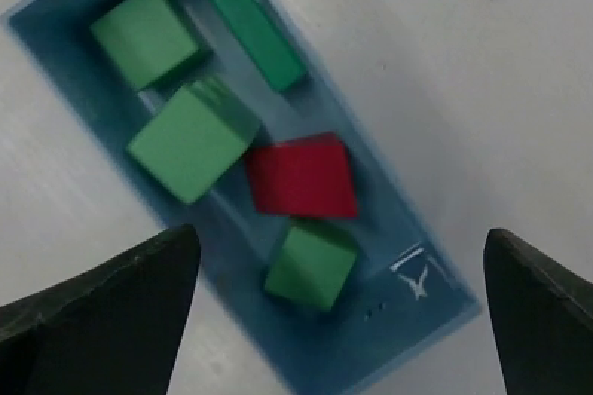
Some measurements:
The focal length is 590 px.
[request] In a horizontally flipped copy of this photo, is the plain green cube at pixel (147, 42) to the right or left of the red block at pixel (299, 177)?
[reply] Right
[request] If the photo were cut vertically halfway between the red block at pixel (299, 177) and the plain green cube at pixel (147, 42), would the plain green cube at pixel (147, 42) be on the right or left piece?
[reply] Left
